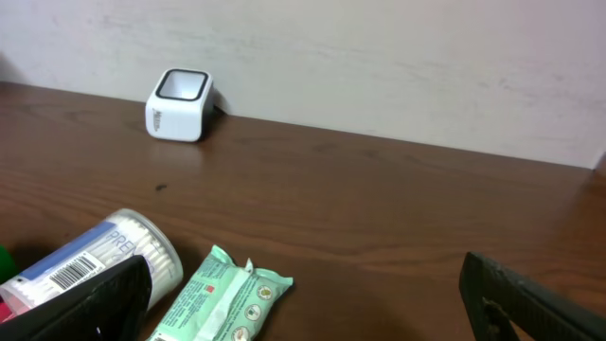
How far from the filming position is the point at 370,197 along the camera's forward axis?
17.12 inches

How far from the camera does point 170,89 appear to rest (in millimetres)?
510

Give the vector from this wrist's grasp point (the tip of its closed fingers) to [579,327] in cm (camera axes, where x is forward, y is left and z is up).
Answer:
(-3.8, -5.2, 0.6)

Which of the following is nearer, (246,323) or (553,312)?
(553,312)

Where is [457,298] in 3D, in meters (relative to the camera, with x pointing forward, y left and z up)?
(0.301, -0.156, -0.128)

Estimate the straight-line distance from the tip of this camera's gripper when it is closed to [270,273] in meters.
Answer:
0.199

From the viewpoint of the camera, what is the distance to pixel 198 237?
32.8 centimetres

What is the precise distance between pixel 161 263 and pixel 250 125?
1.301 ft

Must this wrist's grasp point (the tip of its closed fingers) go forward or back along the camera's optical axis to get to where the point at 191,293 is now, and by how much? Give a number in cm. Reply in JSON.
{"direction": "forward", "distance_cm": 14.4}

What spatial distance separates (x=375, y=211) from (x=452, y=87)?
0.311 metres

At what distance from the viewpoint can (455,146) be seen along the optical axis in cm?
61.5

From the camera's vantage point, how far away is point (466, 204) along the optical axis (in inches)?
17.67

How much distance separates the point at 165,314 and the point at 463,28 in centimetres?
58.3

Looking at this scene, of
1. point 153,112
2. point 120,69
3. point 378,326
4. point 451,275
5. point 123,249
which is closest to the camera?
point 123,249

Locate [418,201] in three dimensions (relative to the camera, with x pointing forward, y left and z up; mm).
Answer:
(440, -171, -46)

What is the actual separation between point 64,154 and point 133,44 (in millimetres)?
259

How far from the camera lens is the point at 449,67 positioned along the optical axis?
54.3 centimetres

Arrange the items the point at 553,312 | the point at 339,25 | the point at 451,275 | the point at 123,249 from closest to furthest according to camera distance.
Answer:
1. the point at 553,312
2. the point at 123,249
3. the point at 451,275
4. the point at 339,25

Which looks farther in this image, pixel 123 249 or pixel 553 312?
pixel 123 249

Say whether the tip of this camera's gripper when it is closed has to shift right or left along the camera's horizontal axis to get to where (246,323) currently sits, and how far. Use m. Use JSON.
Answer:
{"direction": "left", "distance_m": 0.039}

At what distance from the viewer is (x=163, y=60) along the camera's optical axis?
58.4 centimetres

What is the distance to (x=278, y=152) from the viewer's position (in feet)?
1.690

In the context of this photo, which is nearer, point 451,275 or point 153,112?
point 451,275

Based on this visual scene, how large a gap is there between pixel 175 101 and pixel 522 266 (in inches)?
20.42

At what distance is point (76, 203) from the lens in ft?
1.145

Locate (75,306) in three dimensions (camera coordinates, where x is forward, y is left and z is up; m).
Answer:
(0.065, 0.048, -0.030)

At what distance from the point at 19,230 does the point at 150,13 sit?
41.7 centimetres
